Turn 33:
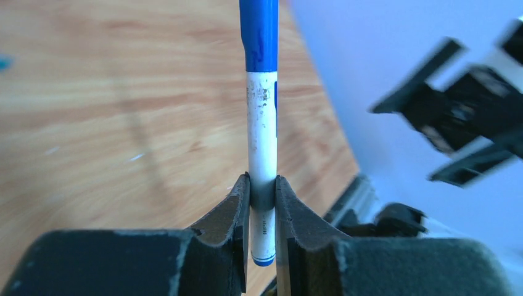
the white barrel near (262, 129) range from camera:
0.13 m.
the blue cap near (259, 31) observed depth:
0.11 m.
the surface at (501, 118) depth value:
0.28 m.
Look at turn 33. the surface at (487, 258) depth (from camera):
0.03 m.
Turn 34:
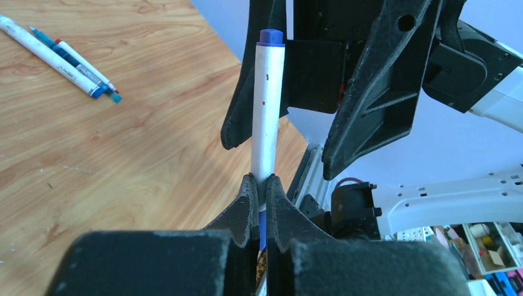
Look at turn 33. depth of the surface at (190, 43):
0.39 m.
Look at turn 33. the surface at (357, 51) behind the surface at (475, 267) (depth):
0.70 m.
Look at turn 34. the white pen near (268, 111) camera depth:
0.12 m.
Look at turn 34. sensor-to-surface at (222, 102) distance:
0.51 m.
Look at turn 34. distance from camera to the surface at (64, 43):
0.32 m.
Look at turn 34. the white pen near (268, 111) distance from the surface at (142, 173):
0.26 m.
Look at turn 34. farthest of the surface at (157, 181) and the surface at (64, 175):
The surface at (157, 181).
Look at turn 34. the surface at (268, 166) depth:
0.13 m.
